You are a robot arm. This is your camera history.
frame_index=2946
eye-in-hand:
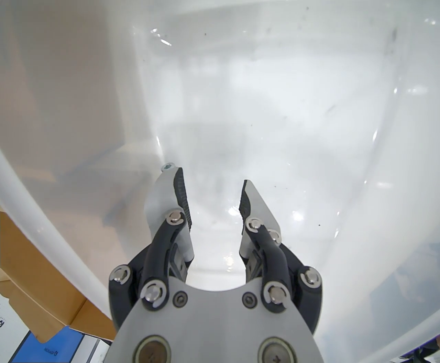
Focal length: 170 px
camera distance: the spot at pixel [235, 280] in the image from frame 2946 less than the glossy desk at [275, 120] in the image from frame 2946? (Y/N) N
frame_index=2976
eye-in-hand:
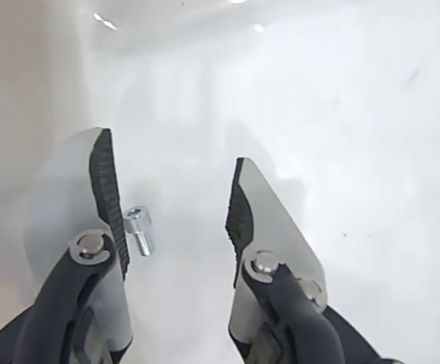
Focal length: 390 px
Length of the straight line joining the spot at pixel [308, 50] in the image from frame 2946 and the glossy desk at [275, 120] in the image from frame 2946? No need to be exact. It's about 4 centimetres.
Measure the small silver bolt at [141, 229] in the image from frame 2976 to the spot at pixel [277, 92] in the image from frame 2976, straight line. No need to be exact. Somewhere around 9 centimetres.
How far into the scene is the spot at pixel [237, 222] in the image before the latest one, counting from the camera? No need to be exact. 17 centimetres.
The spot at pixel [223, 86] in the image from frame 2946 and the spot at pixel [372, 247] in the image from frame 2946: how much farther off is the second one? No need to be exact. My estimate is 6 centimetres.
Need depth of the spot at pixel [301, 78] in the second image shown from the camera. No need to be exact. 16 centimetres or so.
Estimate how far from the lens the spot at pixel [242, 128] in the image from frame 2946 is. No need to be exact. The depth is 12 centimetres.
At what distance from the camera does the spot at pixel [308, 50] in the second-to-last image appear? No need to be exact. Its depth is about 9 centimetres.
